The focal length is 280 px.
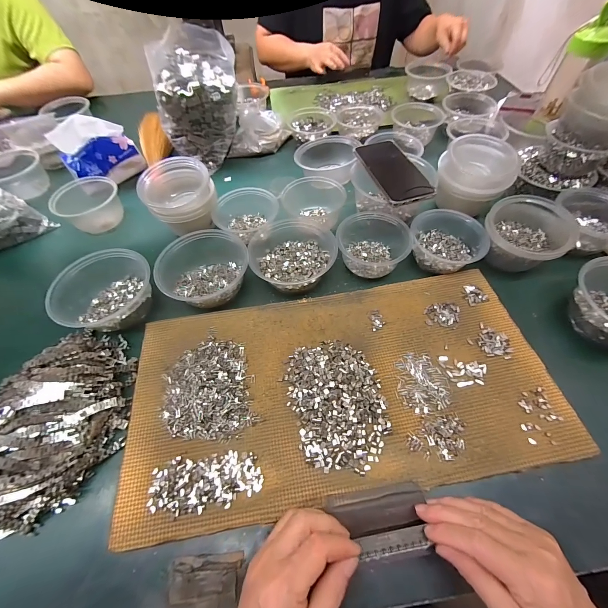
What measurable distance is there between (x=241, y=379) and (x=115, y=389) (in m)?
0.157

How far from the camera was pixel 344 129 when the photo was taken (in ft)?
2.167

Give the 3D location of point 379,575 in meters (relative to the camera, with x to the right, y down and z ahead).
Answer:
(0.072, 0.258, 0.263)

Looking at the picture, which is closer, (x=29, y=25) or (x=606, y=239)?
(x=606, y=239)

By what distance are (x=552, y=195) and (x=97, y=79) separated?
1.949m

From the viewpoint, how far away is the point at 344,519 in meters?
0.277

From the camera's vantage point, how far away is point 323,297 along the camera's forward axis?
1.428 ft

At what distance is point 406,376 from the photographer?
357 millimetres

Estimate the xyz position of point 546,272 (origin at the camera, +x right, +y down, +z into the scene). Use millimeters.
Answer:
(394, -51, 449)

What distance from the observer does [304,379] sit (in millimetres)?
352

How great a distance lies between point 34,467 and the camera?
0.959 ft

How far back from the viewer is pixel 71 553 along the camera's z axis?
11.08 inches

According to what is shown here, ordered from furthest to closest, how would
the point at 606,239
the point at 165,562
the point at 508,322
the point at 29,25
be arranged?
the point at 29,25 → the point at 606,239 → the point at 508,322 → the point at 165,562

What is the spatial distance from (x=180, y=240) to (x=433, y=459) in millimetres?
438

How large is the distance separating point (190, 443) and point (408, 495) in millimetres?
246

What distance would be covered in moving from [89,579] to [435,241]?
1.997 ft

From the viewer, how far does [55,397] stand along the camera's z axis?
1.039 feet

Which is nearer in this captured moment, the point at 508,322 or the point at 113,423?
the point at 113,423

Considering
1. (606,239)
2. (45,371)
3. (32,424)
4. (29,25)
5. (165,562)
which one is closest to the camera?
(165,562)

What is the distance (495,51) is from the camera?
3.086ft

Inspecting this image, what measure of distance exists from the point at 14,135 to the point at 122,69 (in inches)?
46.38

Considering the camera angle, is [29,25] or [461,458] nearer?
[461,458]

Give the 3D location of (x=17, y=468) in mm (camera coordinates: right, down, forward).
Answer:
(-298, 171, 287)
